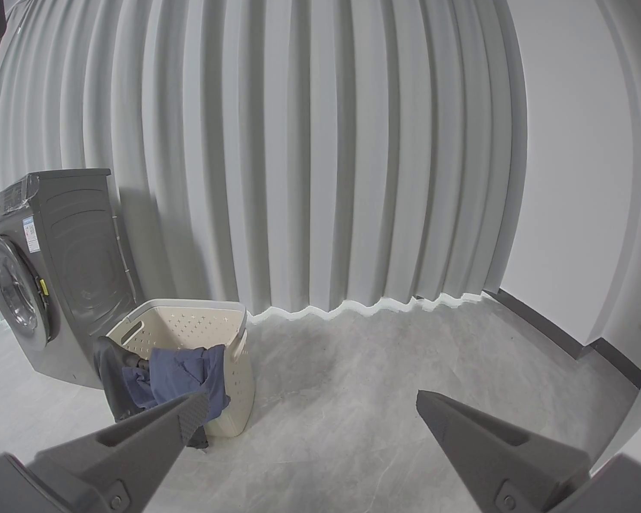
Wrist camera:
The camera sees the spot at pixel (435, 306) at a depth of 131cm.
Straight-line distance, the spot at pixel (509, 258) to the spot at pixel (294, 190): 147cm.
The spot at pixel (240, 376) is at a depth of 53cm.
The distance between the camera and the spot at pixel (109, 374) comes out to 36cm.
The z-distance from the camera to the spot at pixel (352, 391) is 72cm.
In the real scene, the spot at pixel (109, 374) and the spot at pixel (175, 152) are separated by 97cm, point to point.
